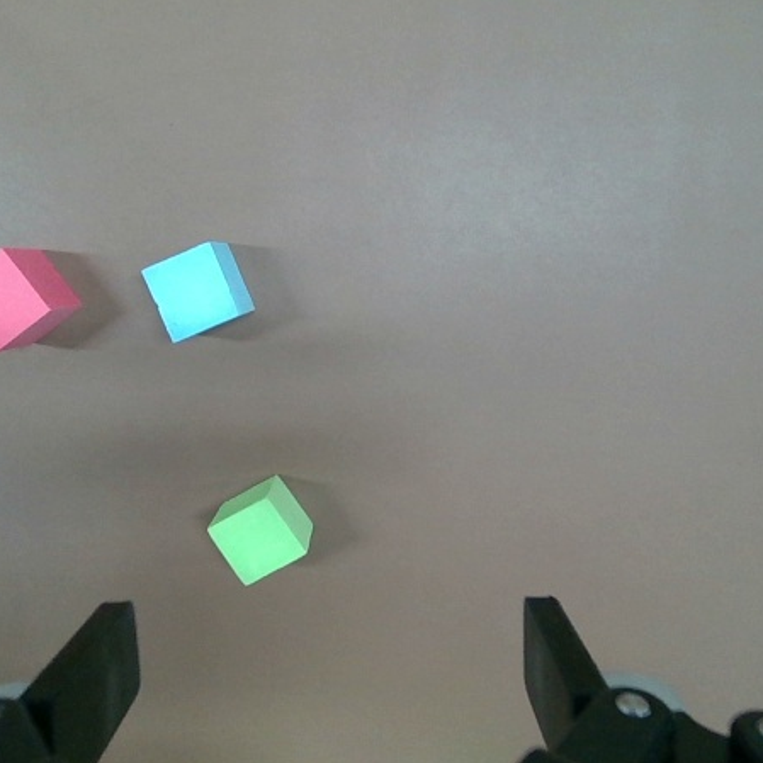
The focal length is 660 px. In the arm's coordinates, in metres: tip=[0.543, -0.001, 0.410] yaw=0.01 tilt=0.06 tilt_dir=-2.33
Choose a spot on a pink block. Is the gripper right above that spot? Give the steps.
Pink block: pixel (16, 296)
Where the gripper would land: (378, 361)
Error right in the picture ≈ -0.277 m
Error up in the picture ≈ 0.065 m
Picture right, in the arm's axes = (cos(yaw), sin(yaw)) = (cos(0.01), sin(0.01)) = (1.000, 0.010)
Picture up, in the arm's axes = (-sin(yaw), cos(yaw)) = (-0.010, 1.000)
Move = error right × picture right + error up × picture up = -0.277 × (1.000, 0.010) + 0.065 × (-0.010, 1.000) = (-0.278, 0.062) m
Target = tip + move = (0.543, -0.001) + (-0.278, 0.062) = (0.265, 0.061) m
Length of the move = √((-0.278)² + 0.062²) = 0.285 m
Lined up (within 0.02 m)? 0.285 ≥ 0.02, so no
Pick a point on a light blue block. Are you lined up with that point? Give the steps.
Light blue block: pixel (199, 293)
Where the gripper would land: (378, 361)
Error right in the picture ≈ -0.134 m
Error up in the picture ≈ 0.064 m
Picture right, in the arm's axes = (cos(yaw), sin(yaw)) = (cos(0.01), sin(0.01)) = (1.000, 0.010)
Picture up, in the arm's axes = (-sin(yaw), cos(yaw)) = (-0.010, 1.000)
Move = error right × picture right + error up × picture up = -0.134 × (1.000, 0.010) + 0.064 × (-0.010, 1.000) = (-0.135, 0.063) m
Target = tip + move = (0.543, -0.001) + (-0.135, 0.063) = (0.408, 0.062) m
Length of the move = √((-0.135)² + 0.063²) = 0.149 m
Lined up (within 0.02 m)? 0.149 ≥ 0.02, so no
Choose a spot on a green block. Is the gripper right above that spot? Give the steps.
Green block: pixel (260, 527)
Where the gripper would land: (378, 361)
Error right in the picture ≈ -0.096 m
Error up in the picture ≈ -0.125 m
Picture right, in the arm's axes = (cos(yaw), sin(yaw)) = (cos(0.01), sin(0.01)) = (1.000, 0.010)
Picture up, in the arm's axes = (-sin(yaw), cos(yaw)) = (-0.010, 1.000)
Move = error right × picture right + error up × picture up = -0.096 × (1.000, 0.010) + (-0.125) × (-0.010, 1.000) = (-0.095, -0.126) m
Target = tip + move = (0.543, -0.001) + (-0.095, -0.126) = (0.448, -0.127) m
Length of the move = √((-0.095)² + (-0.126)²) = 0.158 m
Lined up (within 0.02 m)? 0.158 ≥ 0.02, so no
